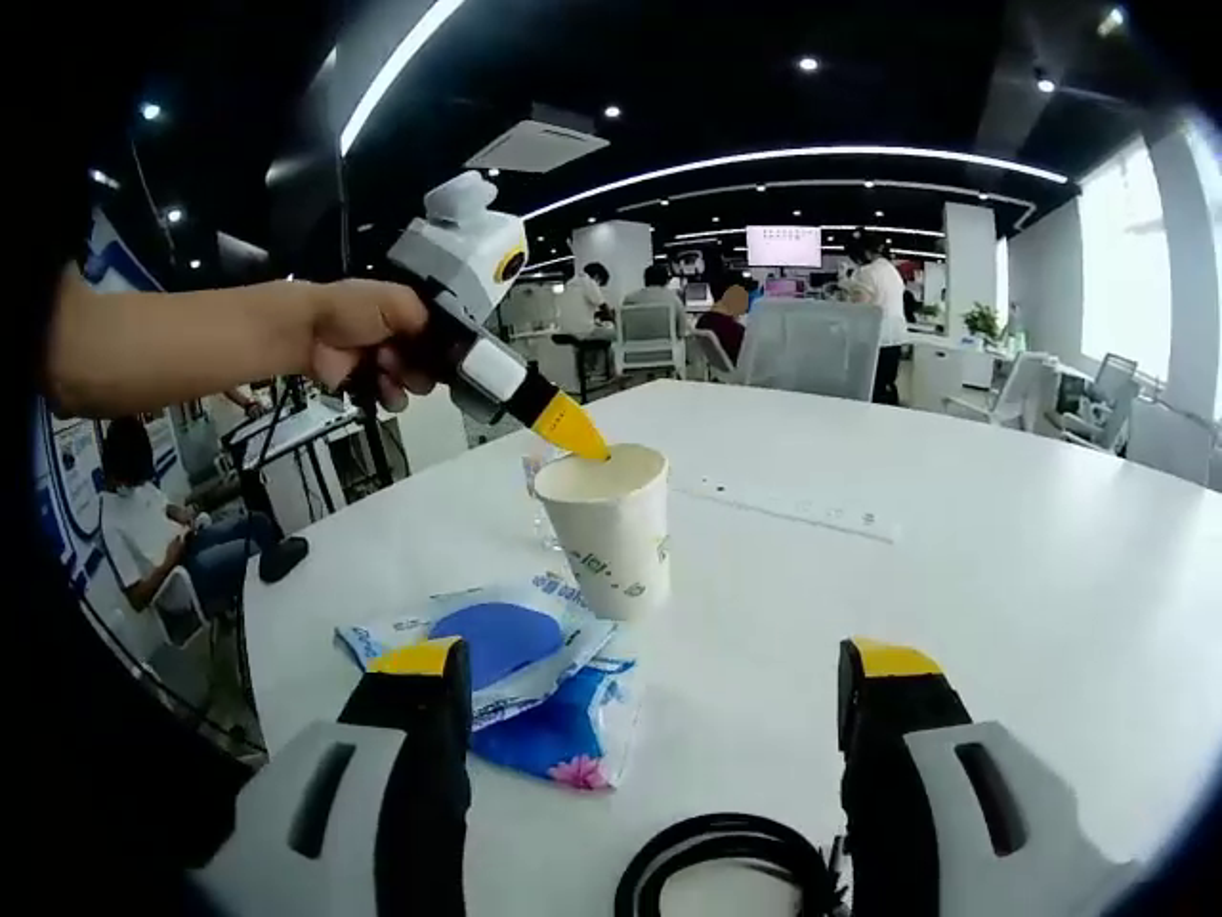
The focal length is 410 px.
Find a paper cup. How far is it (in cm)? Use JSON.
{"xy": [604, 505], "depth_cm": 18.2}
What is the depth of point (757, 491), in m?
0.527
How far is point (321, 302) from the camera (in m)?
0.156
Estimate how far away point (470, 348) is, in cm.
17.9
